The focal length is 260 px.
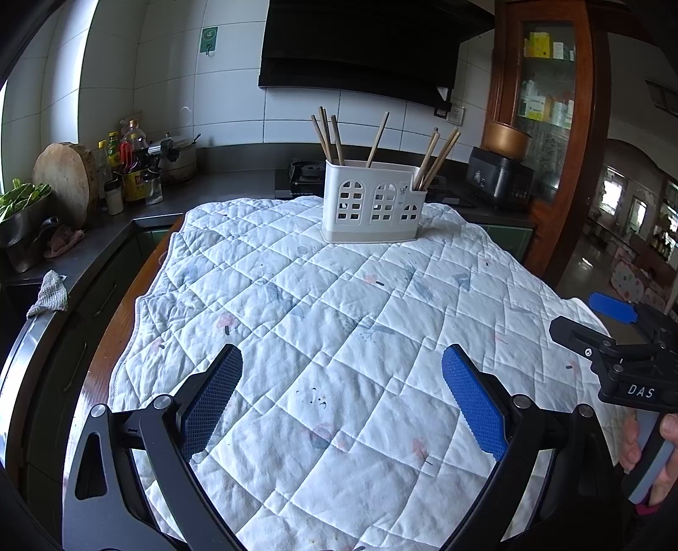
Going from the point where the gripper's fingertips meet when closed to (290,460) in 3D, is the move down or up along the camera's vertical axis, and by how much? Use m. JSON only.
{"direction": "down", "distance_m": 0.112}

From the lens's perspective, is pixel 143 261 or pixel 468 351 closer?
pixel 468 351

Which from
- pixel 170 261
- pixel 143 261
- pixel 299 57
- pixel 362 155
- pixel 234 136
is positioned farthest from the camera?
pixel 362 155

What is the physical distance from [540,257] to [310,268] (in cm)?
113.6

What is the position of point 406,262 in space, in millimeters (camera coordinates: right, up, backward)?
(110, 21, -441)

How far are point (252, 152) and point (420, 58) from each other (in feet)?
2.870

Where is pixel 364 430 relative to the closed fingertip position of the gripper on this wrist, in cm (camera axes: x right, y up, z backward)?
(2.0, -9.9, -6.5)

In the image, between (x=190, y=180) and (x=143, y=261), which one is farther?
(x=190, y=180)

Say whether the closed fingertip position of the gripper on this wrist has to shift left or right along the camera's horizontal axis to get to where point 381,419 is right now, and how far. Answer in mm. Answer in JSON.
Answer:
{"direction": "right", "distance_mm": 35}

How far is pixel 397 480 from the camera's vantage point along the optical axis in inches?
6.14

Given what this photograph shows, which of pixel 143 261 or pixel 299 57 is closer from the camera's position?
pixel 143 261

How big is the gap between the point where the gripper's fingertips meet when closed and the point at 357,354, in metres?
0.147

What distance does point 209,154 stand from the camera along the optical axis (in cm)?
94.9

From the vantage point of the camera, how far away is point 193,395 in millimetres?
70

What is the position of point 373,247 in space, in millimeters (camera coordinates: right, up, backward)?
(57, 49, -474)

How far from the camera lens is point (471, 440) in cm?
18.3

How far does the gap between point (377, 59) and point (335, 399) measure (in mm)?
1189

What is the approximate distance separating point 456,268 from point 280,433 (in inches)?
15.38

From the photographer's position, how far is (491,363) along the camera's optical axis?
0.873 feet

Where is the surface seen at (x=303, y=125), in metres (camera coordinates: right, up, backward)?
(-0.170, 0.659, -1.015)

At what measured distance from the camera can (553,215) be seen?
867 mm

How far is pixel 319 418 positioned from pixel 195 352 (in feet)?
0.491

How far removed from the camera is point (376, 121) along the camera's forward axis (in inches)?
42.20

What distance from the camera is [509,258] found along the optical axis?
50.2 centimetres

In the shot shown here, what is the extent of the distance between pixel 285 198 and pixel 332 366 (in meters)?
0.580

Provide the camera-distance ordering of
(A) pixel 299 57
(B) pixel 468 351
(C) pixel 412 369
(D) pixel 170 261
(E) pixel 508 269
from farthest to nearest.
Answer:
(A) pixel 299 57
(E) pixel 508 269
(D) pixel 170 261
(B) pixel 468 351
(C) pixel 412 369

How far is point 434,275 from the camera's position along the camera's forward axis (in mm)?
417
